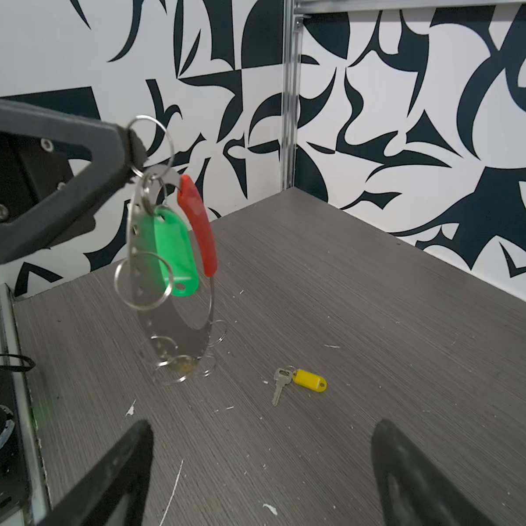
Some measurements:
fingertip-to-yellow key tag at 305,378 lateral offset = right by 6.0 centimetres
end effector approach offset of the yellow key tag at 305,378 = 23.6 centimetres
